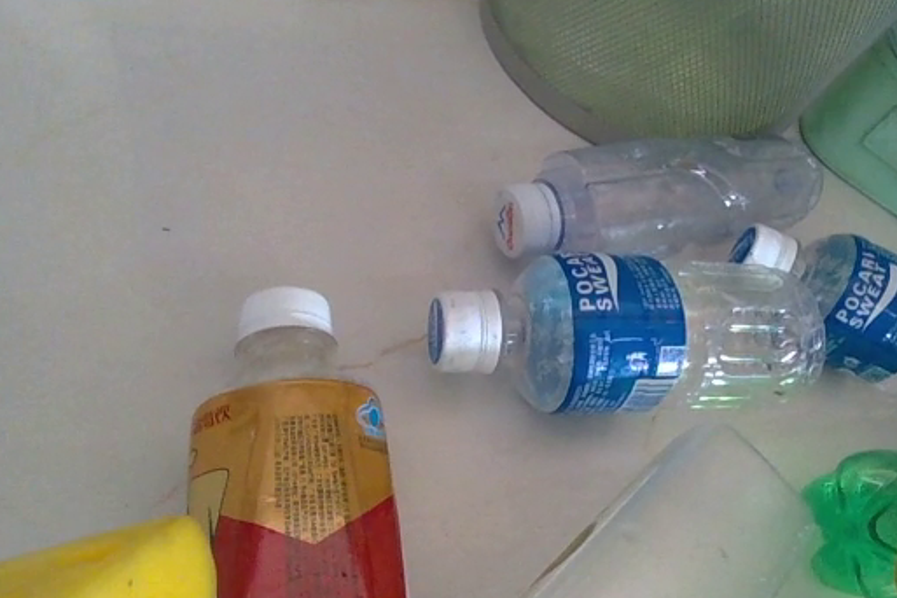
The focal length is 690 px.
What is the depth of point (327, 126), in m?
0.325
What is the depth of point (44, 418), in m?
0.221
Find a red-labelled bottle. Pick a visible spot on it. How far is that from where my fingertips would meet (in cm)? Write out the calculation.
Where the fingertips would meet: at (552, 550), depth ≈ 9.4 cm
Red-labelled bottle: at (305, 558), depth ≈ 17.4 cm
Forward = object depth − fingertip depth = 17.4 − 9.4 = 8.0 cm
Right of the fingertips ≈ -6.2 cm
Down from the fingertips ≈ 3.2 cm
Total distance = √(forward² + right² + down²) = √(8.0² + (-6.2)² + 3.2²) = 10.6 cm
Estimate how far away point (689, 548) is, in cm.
21.5
